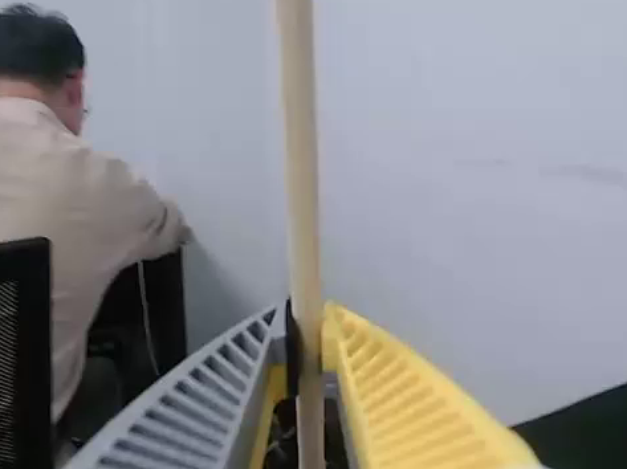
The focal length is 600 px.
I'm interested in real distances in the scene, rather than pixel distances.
The point at (x=139, y=37) and the point at (x=485, y=56) are 1.11m apart.
Judging by eye, the point at (x=485, y=56) is 0.93m from the camera.
The distance from the camera to the point at (x=208, y=98) comes out to 1.65m.
